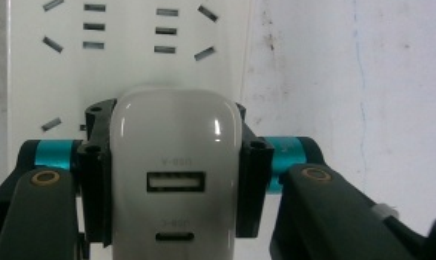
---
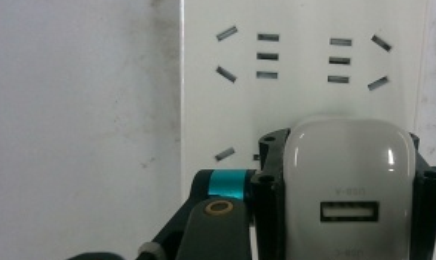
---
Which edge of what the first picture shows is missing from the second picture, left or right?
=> Right.
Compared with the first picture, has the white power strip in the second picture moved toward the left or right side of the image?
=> Right.
